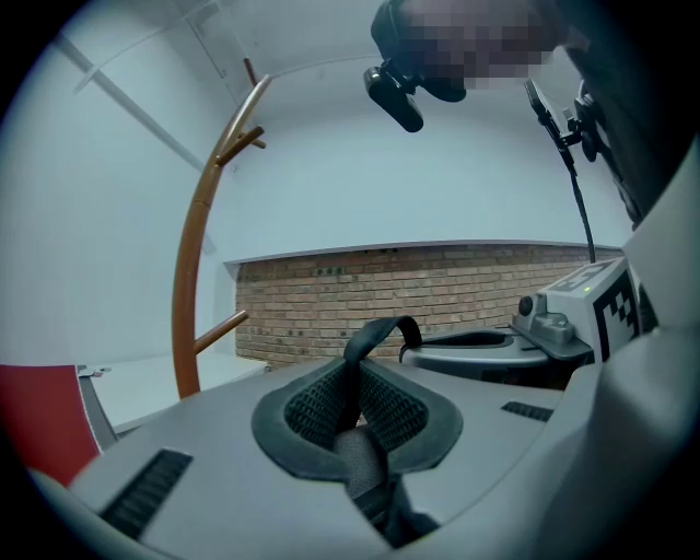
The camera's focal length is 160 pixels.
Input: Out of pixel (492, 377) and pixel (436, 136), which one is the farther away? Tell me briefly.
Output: It would be pixel (436, 136).
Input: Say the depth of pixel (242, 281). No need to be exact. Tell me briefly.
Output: About 1195 millimeters.
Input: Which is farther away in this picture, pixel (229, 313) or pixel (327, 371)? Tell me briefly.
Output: Pixel (229, 313) is deeper.
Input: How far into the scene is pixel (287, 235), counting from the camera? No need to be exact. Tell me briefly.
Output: 1055 millimeters from the camera.
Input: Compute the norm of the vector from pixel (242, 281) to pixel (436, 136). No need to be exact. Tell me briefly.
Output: Somewhere around 2003 millimeters.
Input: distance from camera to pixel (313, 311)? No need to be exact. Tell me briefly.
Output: Its depth is about 1085 millimeters.
